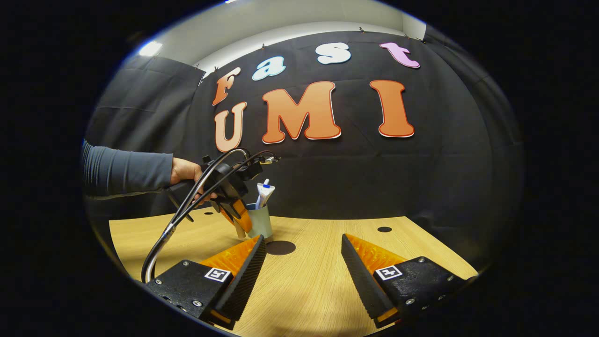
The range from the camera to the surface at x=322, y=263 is 26 centimeters.
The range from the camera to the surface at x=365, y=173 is 49 centimeters.
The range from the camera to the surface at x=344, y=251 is 12 centimeters.
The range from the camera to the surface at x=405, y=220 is 42 centimeters.
